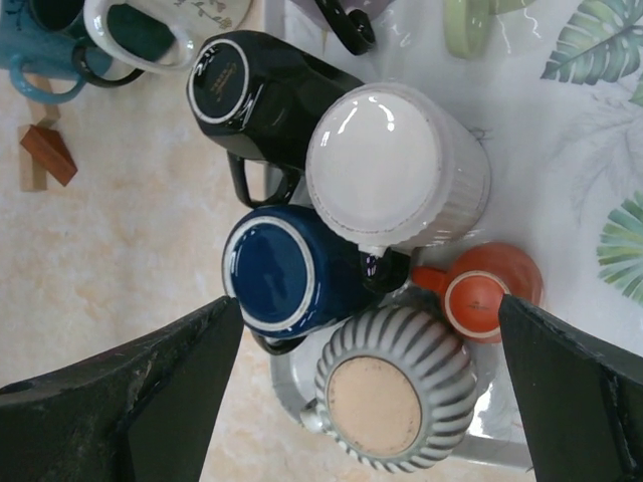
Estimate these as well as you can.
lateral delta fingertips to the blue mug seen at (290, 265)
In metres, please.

left 0.049 m

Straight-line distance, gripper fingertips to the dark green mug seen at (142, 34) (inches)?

around 15.1 in

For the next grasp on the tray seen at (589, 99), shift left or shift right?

right

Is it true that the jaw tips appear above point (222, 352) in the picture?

yes

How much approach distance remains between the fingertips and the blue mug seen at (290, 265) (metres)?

around 0.075 m

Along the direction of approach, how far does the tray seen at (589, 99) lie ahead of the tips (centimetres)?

around 16.1 cm

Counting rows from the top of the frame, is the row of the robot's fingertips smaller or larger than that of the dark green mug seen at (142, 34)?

larger

